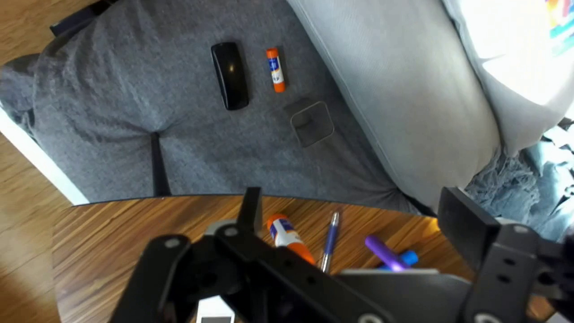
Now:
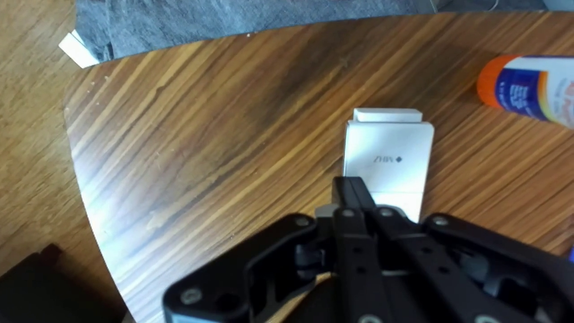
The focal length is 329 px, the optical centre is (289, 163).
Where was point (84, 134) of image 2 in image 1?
[64, 238]
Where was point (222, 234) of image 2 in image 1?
hidden
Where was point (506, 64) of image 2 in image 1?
[273, 221]
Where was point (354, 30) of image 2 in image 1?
[213, 199]
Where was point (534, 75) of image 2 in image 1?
[275, 232]
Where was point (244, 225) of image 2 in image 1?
hidden
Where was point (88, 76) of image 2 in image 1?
[74, 210]
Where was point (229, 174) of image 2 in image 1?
hidden
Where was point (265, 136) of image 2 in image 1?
hidden
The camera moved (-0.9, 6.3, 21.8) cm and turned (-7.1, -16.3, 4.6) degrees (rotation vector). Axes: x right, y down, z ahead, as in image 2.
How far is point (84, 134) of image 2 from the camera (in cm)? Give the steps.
In image 1: (64, 238)
Lens distortion: small
With the camera's turn undone = (64, 238) rotated by (7.1, 16.3, -4.6) degrees = (189, 201)
Parallax in x = 189 − 84 = 105 px
Pixels from centre = 189 − 289 = -100 px
Depth = (focal length × move right − pixels from centre × move ahead) ÷ parallax = (329 × (-0.9) − (-100) × 21.8) ÷ 105 = (-296.1 − (-2180)) ÷ 105 = 1883.9 ÷ 105 = 17.9 cm
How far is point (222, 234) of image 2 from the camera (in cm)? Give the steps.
In image 1: hidden, so can't triangulate
Depth by eye ≈ 20.5 cm
